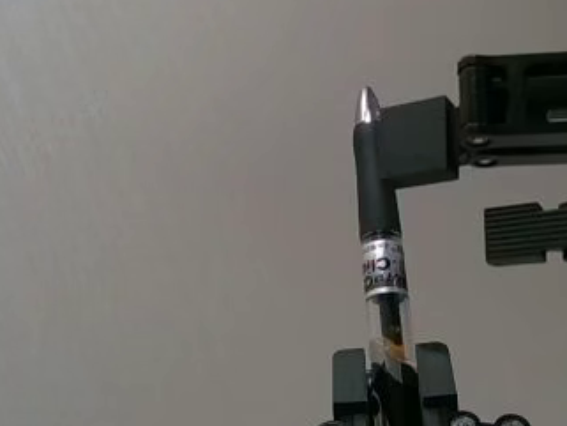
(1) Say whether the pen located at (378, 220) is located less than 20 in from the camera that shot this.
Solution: Yes.
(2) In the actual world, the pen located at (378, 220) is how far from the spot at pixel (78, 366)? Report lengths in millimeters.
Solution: I'd say 226 mm.
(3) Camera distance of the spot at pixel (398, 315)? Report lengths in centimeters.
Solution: It's 16.3 cm away.
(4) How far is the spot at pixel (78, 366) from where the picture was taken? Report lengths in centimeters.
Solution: I'd estimate 34.9 cm.
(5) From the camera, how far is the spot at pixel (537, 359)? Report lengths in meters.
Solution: Somewhere near 0.460 m.
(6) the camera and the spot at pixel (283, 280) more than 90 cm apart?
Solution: No.
